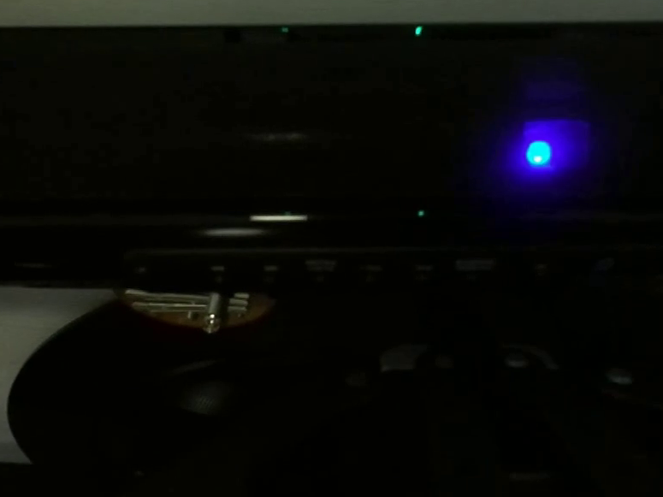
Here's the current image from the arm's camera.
1. depth of the surface at column 61, row 26
20.7 cm
2. What distance separates the surface at column 552, row 202 from the camera?
15.6 cm
3. Give the 3D distance separating the surface at column 348, row 100 and the surface at column 364, row 68.
1.1 cm
4. Could you estimate how far the surface at column 348, row 100 is from the camera?
16.6 cm
5. distance from camera to the surface at column 76, row 68?
17.1 cm
6. Depth estimate for the surface at column 284, row 124, please.
16.4 cm
7. Are the camera and the surface at column 184, row 228 separated by more than 8 cm? Return a boolean.
True
